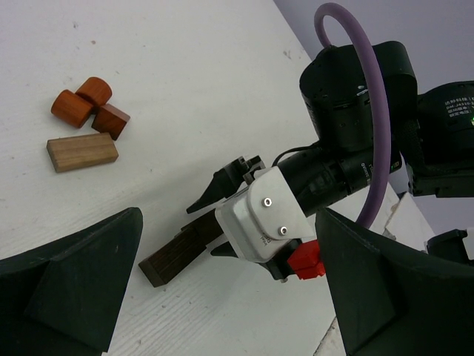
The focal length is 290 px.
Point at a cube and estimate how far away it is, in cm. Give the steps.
Location: (112, 120)
Opposite edges: (103, 132), (117, 108)
Span in the image = √((117 − 103)² + (132 − 108)²) = 28 px
Physical span ≈ 3.1 cm
Distance = focal length × physical span ÷ span in the image = 290 × 3.1 ÷ 28 = 32.1 cm
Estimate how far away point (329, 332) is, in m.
0.410
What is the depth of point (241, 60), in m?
0.564
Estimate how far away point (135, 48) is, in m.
0.411
